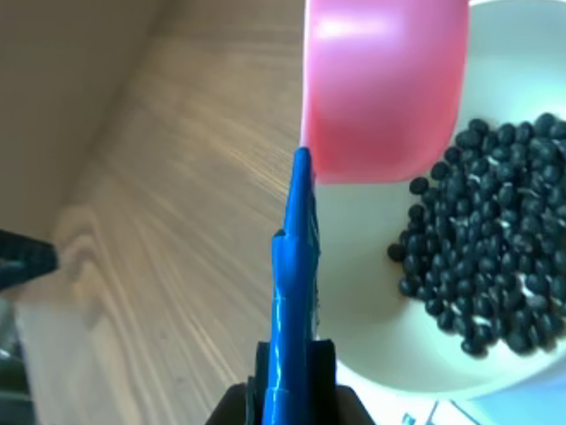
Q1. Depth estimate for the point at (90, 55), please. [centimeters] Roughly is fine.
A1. roughly 88 cm

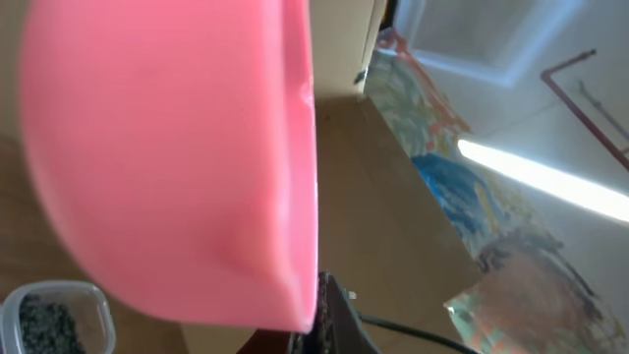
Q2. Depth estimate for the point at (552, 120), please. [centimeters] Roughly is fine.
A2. roughly 213 cm

